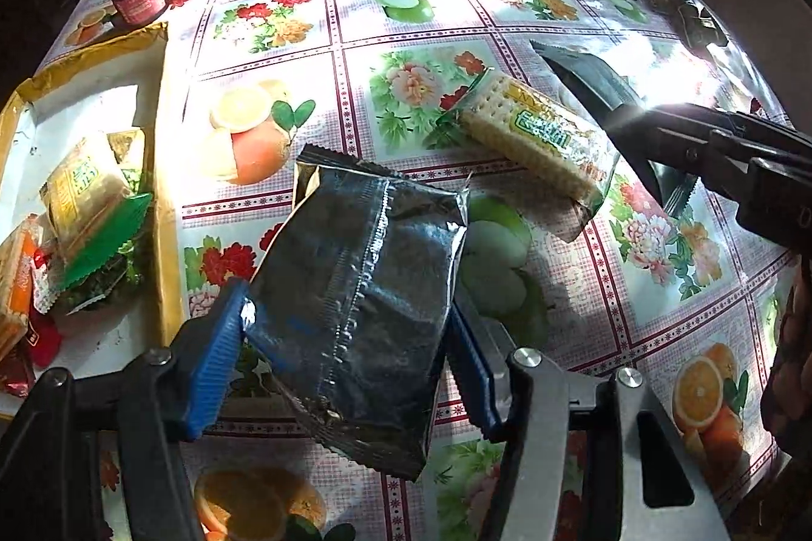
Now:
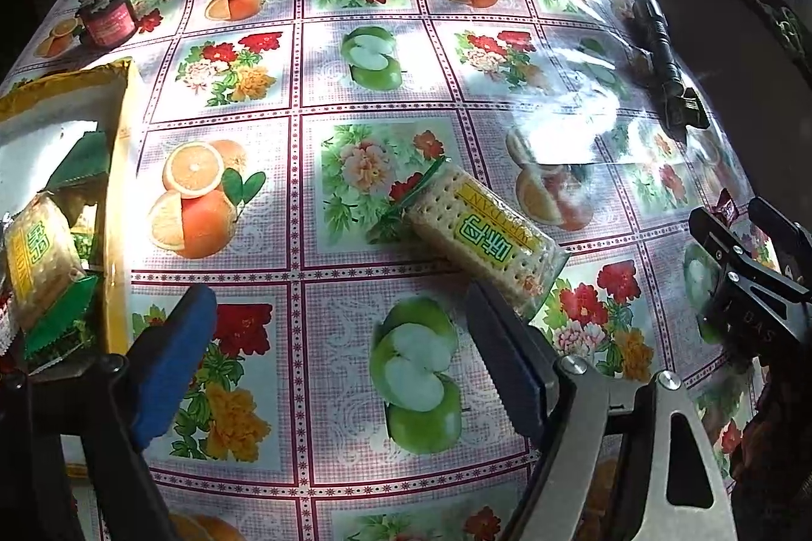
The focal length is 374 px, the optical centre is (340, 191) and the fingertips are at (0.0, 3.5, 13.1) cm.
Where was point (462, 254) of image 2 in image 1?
[521, 145]
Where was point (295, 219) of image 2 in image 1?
[350, 135]
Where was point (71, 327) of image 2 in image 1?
[119, 253]
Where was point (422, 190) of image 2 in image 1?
[472, 94]
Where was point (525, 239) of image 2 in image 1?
[578, 130]
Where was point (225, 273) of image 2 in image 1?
[283, 193]
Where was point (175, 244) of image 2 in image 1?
[227, 174]
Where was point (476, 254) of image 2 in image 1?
[535, 143]
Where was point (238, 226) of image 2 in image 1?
[293, 148]
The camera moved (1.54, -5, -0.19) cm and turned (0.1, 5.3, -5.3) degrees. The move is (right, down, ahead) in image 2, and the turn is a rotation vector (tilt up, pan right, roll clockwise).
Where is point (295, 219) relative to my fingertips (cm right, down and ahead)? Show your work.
In image 1: (350, 135)
Lens distortion: small
With the camera's turn undone = (350, 135) rotated by (-0.1, -5.3, 5.3) degrees = (321, 135)
Parallax in y = 135 - 219 = -84 px
Pixels from centre = 135 - 191 = -56 px
Depth = (focal length * move down - pixels from centre * move ahead) / parallax = (374 * (-5) - (-56) * (-0.19)) / (-84) = (-1870 - 10.64) / (-84) = -1880.64 / (-84) = 22.4 cm
Right of the camera = (x - centre x) * depth / focal length = (295 - 340) * 22.4 / 374 = -2.7 cm
Down from the camera = (y - centre y) * depth / focal length = (219 - 191) * 22.4 / 374 = 1.7 cm
From the fingertips = (right, down, depth) - fingertips = (-2.7, 1.7, 22.4) - (0.0, 3.5, 13.1) = (-2.7, -1.8, 9.3) cm
Between the fingers? no
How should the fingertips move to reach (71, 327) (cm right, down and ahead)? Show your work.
In image 1: (119, 253)
Lens distortion: too large to triangulate
Depth by eye ~ 14.9 cm
Right of the camera ~ -14.1 cm
Down from the camera ~ 7.1 cm
From the fingertips = (right, down, depth) - fingertips = (-14.1, 7.1, 14.9) - (0.0, 3.5, 13.1) = (-14.1, 3.6, 1.8) cm
Between the fingers? no
